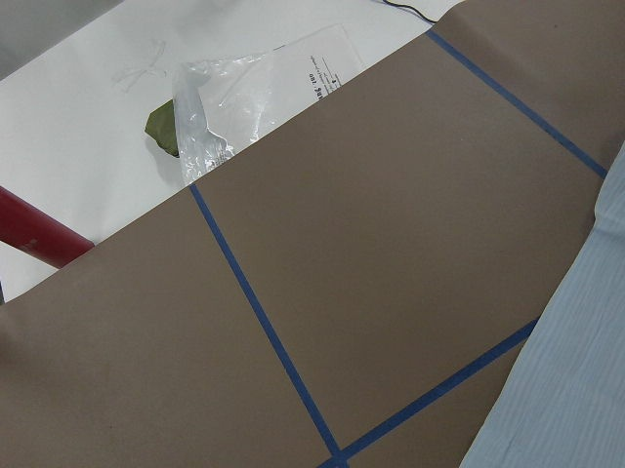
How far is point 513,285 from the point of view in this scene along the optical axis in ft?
1.536

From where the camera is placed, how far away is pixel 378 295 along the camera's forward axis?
499mm

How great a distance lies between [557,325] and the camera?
0.441 metres

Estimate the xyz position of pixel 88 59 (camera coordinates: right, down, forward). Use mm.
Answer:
(-498, -393, 1005)

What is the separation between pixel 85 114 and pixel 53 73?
0.618ft

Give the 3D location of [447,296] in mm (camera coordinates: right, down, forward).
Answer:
(142, 64, 480)

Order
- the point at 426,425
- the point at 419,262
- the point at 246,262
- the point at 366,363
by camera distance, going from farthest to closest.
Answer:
the point at 246,262, the point at 419,262, the point at 366,363, the point at 426,425

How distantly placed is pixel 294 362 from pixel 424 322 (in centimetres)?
14.5

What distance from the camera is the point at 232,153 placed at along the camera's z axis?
0.730 meters

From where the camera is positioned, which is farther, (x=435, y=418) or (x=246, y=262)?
(x=246, y=262)

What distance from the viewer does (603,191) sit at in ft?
1.583

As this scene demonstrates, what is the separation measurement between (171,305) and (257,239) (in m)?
0.133

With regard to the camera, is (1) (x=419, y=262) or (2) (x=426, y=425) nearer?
(2) (x=426, y=425)

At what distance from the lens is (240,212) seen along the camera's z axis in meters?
0.592

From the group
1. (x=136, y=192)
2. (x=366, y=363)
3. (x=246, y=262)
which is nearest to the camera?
(x=366, y=363)

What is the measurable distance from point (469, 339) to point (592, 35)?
1.405 ft

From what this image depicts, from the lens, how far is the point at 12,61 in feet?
3.549

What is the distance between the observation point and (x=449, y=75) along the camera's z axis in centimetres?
60.4

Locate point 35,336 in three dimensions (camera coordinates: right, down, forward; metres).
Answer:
(-0.360, 0.131, 0.588)

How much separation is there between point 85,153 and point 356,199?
1.964ft

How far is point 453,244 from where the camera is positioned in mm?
503

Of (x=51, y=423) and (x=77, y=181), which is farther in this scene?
(x=77, y=181)

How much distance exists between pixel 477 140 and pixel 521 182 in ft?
0.251
